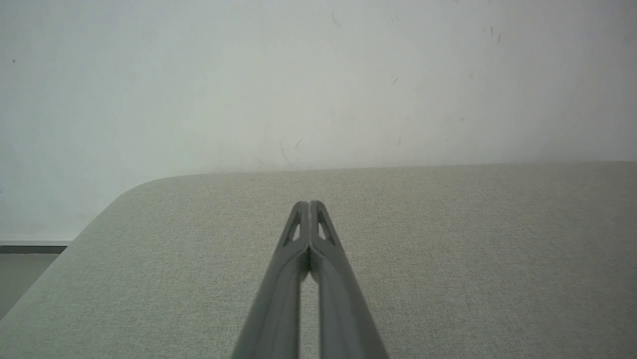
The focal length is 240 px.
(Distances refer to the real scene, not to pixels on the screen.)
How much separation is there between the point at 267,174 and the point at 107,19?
15.99 inches

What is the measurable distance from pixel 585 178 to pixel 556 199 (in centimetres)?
11.8

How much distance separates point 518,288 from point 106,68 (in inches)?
28.75

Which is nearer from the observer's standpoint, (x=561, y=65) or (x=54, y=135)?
(x=561, y=65)

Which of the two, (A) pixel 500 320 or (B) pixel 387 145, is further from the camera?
(B) pixel 387 145

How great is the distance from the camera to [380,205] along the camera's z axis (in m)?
0.336

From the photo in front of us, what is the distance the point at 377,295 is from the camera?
22.3cm

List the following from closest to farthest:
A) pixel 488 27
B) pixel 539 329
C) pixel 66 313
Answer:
pixel 539 329, pixel 66 313, pixel 488 27

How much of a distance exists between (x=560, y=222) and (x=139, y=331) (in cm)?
47.2

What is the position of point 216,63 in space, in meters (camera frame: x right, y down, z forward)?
(-0.191, -0.214, 0.468)

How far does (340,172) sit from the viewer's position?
43.4 centimetres

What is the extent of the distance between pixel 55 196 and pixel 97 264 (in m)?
0.619

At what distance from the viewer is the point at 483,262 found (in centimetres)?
24.6

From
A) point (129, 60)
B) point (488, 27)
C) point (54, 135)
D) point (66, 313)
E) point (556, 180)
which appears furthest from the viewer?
point (54, 135)

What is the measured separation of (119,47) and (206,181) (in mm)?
312

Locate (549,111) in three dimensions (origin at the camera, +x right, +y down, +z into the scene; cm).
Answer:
(50.1, -13.7, 50.5)

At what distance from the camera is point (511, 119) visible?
51.8 centimetres

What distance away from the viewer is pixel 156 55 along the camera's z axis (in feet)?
1.514

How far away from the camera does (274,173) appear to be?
0.453 meters

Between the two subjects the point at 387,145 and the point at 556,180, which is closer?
the point at 556,180

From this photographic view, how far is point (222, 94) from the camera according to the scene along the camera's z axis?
0.504 metres

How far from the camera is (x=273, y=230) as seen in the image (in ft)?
1.007

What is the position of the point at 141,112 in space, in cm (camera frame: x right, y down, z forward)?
(-38.2, -13.7, 52.8)
